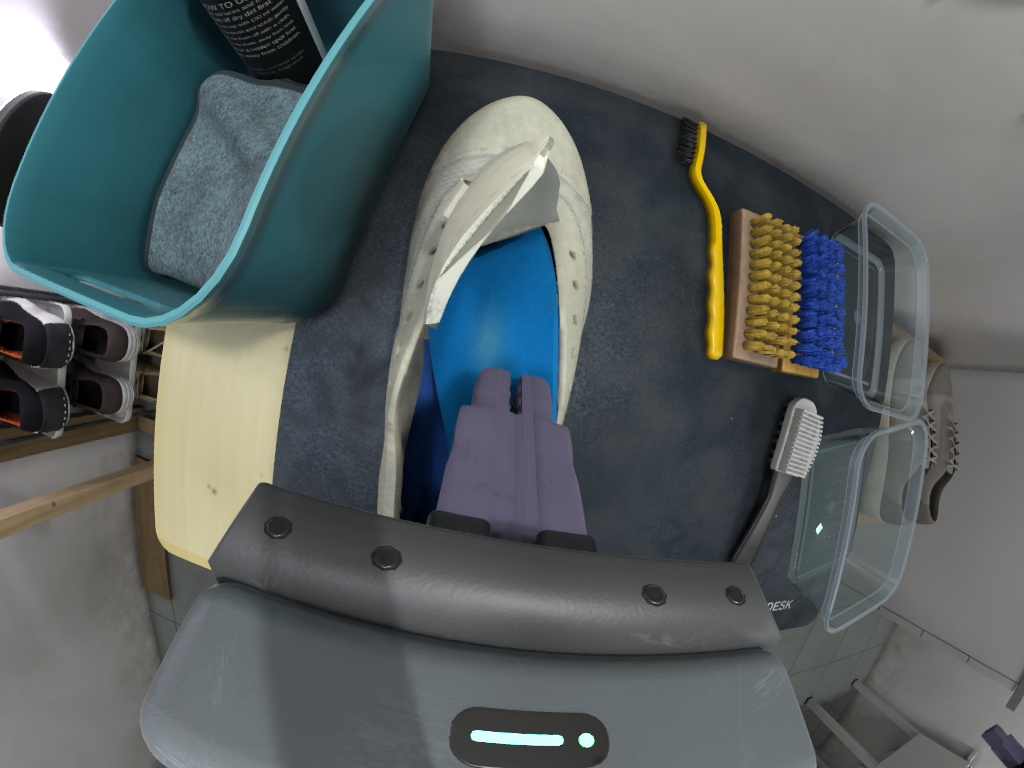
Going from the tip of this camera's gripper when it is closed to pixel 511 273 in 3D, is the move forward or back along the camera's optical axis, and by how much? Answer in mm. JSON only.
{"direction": "forward", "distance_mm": 36}

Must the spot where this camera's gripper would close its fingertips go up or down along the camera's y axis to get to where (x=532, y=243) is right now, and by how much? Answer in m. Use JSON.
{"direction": "up", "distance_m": 0.072}

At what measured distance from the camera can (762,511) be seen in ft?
0.870

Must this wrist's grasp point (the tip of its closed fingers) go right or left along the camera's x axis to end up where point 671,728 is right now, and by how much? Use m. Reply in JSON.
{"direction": "right", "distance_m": 0.022}

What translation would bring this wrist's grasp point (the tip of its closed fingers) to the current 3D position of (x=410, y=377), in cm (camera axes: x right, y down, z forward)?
(-5.0, -1.1, 5.5)

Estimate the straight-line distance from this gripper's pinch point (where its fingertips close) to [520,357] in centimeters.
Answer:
2.8

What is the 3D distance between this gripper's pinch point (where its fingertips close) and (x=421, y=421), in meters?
0.092

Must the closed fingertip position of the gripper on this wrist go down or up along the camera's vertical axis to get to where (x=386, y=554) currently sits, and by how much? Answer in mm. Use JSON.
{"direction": "down", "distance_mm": 18}

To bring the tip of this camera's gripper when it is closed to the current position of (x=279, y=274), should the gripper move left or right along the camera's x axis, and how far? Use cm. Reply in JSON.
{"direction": "left", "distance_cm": 8.3}

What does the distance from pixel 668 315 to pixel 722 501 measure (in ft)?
0.467

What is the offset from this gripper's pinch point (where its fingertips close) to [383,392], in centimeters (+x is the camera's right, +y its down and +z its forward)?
(-7.4, -0.3, 8.6)

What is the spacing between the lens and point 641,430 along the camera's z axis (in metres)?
0.261

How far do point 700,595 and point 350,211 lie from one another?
20.4cm

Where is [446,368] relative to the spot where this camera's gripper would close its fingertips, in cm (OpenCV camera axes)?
(-3.1, -1.5, 5.4)

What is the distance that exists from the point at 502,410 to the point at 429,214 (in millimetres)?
113

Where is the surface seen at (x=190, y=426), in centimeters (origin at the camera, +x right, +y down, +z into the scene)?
(-21.7, 2.9, 22.4)

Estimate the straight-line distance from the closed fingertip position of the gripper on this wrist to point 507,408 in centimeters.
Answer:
3.0

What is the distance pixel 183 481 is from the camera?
225mm

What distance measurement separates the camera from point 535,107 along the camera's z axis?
0.644 ft

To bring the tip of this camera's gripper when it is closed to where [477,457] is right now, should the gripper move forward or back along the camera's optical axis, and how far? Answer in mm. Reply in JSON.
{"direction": "back", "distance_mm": 55}
